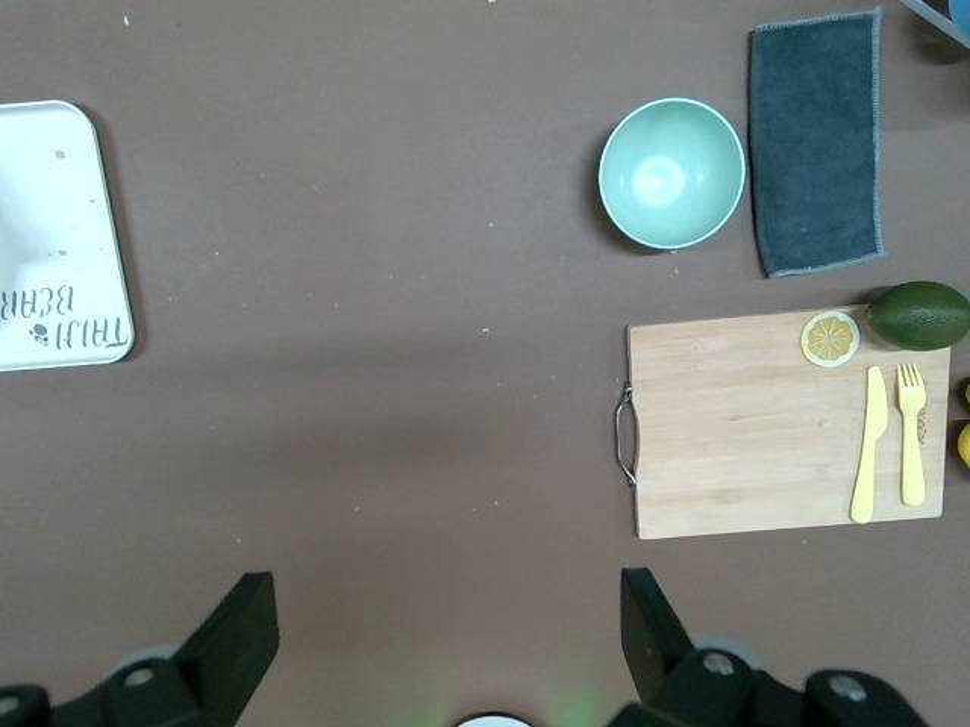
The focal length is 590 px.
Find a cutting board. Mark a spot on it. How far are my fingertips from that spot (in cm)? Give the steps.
Where the fingertips would meet: pixel (449, 579), depth: about 16.4 cm
Cutting board: pixel (749, 430), depth: about 62.3 cm
Forward = object depth - fingertip depth = 62.3 - 16.4 = 45.9 cm
Right of the fingertips: about 28.9 cm
Down from the fingertips: about 1.0 cm
Straight-line distance = sqrt(forward^2 + right^2 + down^2) = sqrt(45.9^2 + 28.9^2 + 1.0^2) = 54.2 cm
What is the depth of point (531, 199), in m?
0.590
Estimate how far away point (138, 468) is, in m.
0.654
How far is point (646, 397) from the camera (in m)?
0.620
